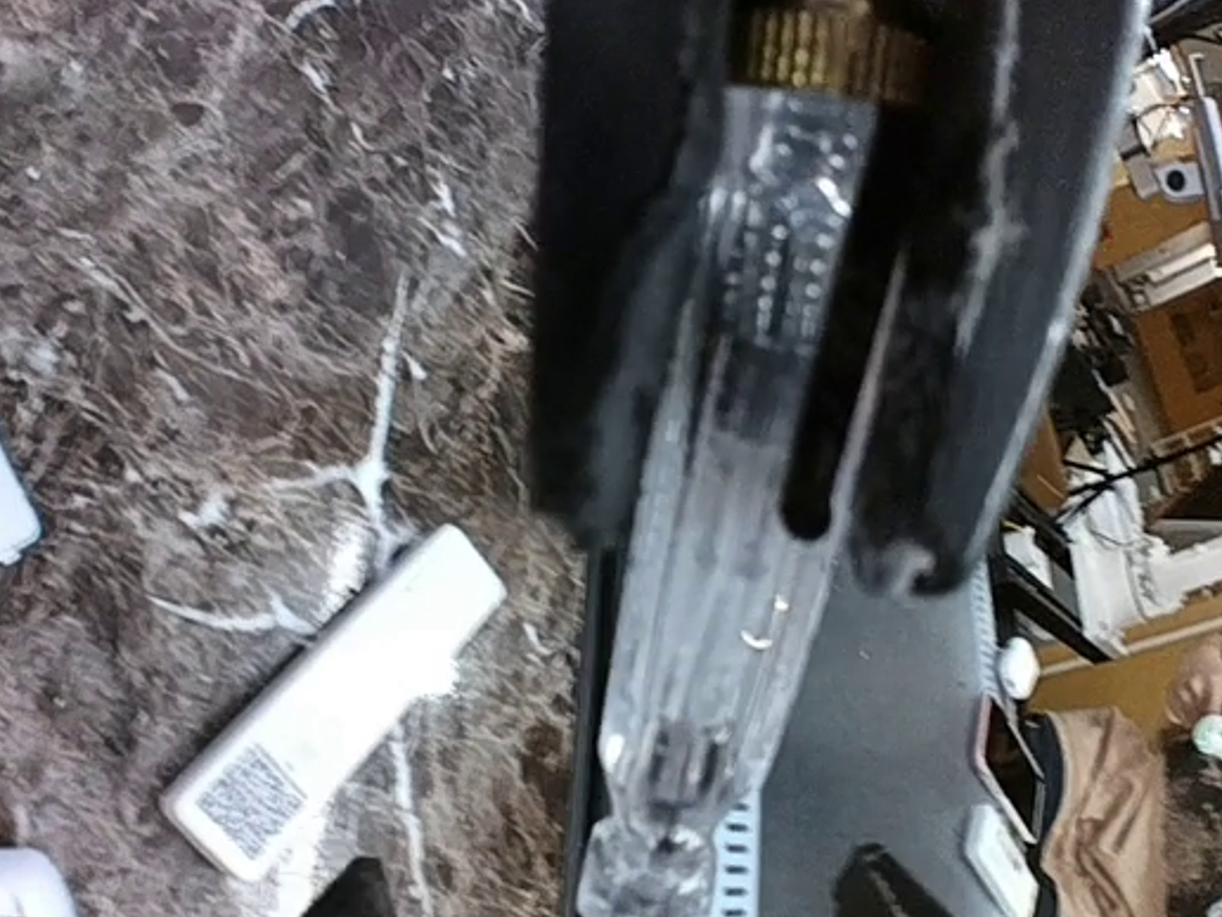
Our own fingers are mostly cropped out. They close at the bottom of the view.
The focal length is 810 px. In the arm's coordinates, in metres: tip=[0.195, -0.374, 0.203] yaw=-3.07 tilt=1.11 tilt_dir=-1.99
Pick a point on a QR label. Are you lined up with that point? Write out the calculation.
QR label: pixel (254, 802)
Going straight down, the gripper lands at: (221, 854)
Offset right in the image ≈ 0.008 m
Offset up in the image ≈ 0.016 m
Image right, in the arm's axes = (cos(yaw), sin(yaw)) = (cos(-3.07), sin(-3.07)) = (-0.997, -0.072)
Image up, in the arm's axes = (-sin(yaw), cos(yaw)) = (0.072, -0.997)
Move = offset right · image right + offset up · image up = 0.008 · (-0.997, -0.072) + 0.016 · (0.072, -0.997) = (-0.007, -0.017) m
New position = tip + move = (0.195, -0.374) + (-0.007, -0.017) = (0.188, -0.391) m
Length of the move = √((-0.007)² + (-0.017)²) = 0.018 m
Lined up (within 0.02 m)? 0.018 < 0.02, so yes
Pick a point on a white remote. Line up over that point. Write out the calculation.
White remote: pixel (306, 733)
Going straight down, the gripper lands at: (221, 854)
Offset right in the image ≈ 0.023 m
Offset up in the image ≈ 0.041 m
Image right, in the arm's axes = (cos(yaw), sin(yaw)) = (cos(-3.07), sin(-3.07)) = (-0.997, -0.072)
Image up, in the arm's axes = (-sin(yaw), cos(yaw)) = (0.072, -0.997)
Move = offset right · image right + offset up · image up = 0.023 · (-0.997, -0.072) + 0.041 · (0.072, -0.997) = (-0.020, -0.043) m
New position = tip + move = (0.195, -0.374) + (-0.020, -0.043) = (0.175, -0.417) m
Length of the move = √((-0.020)² + (-0.043)²) = 0.047 m
Lined up before moving (within 0.02 m)? 0.047 ≥ 0.02, so no
